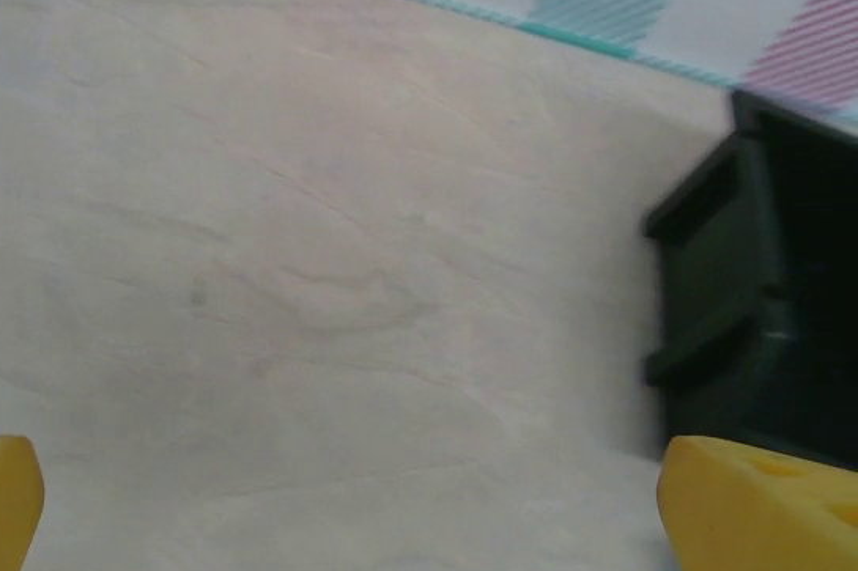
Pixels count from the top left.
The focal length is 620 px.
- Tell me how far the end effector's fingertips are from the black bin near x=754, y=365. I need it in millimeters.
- 186mm
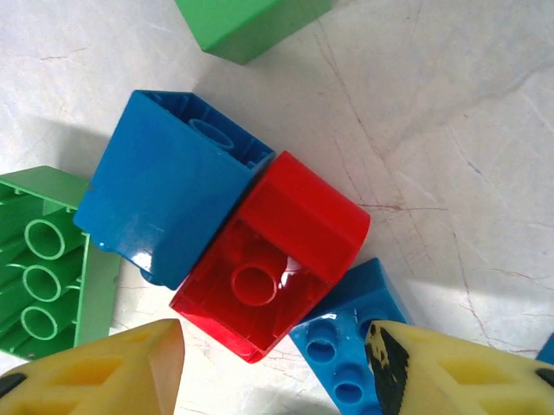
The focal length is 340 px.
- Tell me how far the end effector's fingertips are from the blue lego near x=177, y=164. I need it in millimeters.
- 53mm
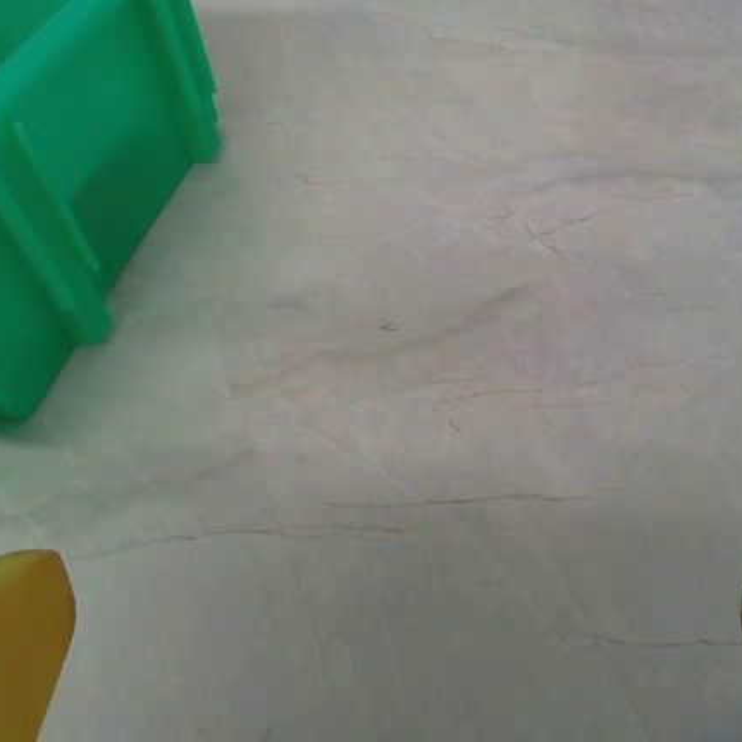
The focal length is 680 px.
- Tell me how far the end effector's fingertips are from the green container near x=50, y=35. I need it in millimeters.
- 164mm
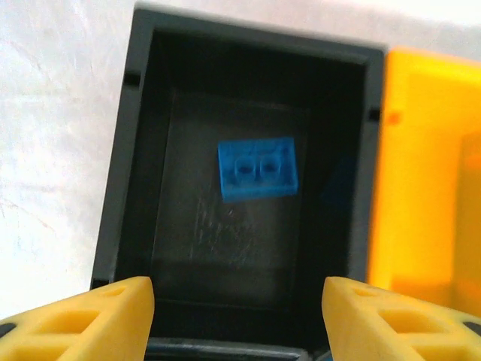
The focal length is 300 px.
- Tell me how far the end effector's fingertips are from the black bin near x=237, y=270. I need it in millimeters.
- 114mm
